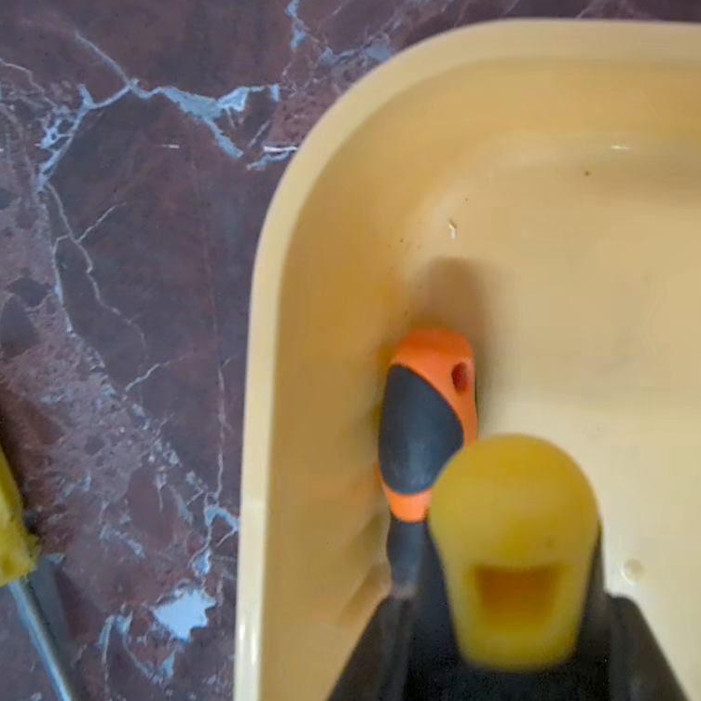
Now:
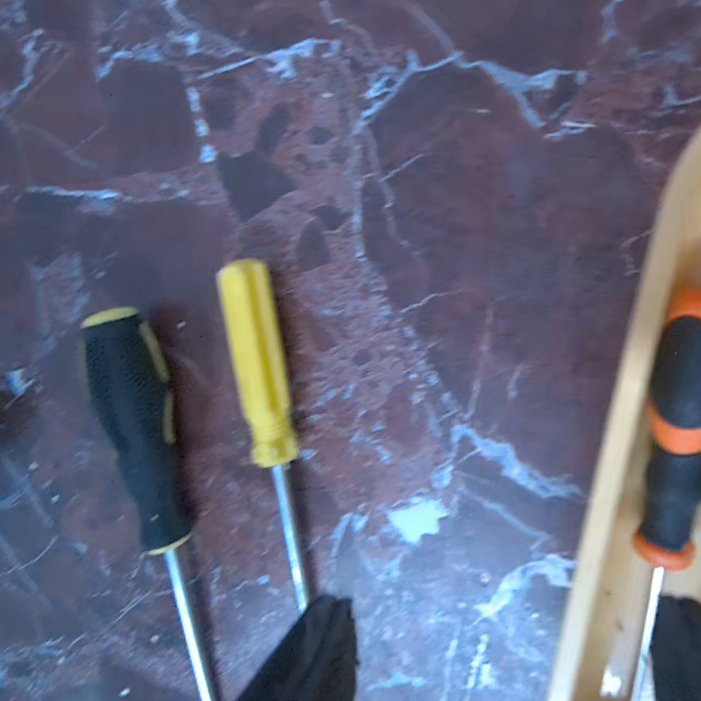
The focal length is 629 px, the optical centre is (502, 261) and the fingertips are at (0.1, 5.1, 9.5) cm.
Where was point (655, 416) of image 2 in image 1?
[383, 481]
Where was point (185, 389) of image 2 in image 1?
out of view
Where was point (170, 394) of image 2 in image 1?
out of view
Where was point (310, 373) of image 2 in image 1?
[41, 469]
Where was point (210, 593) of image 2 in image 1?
out of view
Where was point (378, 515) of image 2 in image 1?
[143, 613]
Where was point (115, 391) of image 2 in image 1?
out of view
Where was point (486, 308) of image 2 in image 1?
[215, 373]
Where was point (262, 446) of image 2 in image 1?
out of view
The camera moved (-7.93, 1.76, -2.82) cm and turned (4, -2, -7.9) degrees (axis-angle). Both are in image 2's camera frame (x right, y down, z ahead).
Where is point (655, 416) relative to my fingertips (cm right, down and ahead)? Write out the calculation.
Match in image 1: (383, 481)
Lens distortion: small
With the camera's turn undone = (383, 481) rotated by (-4, 2, 7.9) degrees = (370, 512)
Shift in x = 370 - 655 = -285 px
Pixels from centre = 370 - 502 = -132 px
Depth = (focal length × move right - pixels from centre × move ahead) / shift = (629 × (-7.93) - (-132) × (-2.82)) / (-285) = (-4987.97 - 372.24) / (-285) = -5360.21 / (-285) = 18.8 cm
Right of the camera ≈ 4.6 cm
Down from the camera ≈ 4.3 cm
From the fingertips = (right, down, depth) - fingertips = (4.6, 4.3, 18.8) - (0.1, 5.1, 9.5) = (4.5, -0.8, 9.3) cm
Between the fingers? no
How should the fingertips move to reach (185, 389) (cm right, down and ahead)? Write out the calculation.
Match in image 1: out of view, so can't triangulate
Depth by eye ≈ 24.2 cm
Right of the camera ≈ -12.2 cm
Down from the camera ≈ 4.6 cm
From the fingertips = (right, down, depth) - fingertips = (-12.2, 4.6, 24.2) - (0.1, 5.1, 9.5) = (-12.3, -0.5, 14.7) cm
Between the fingers? no
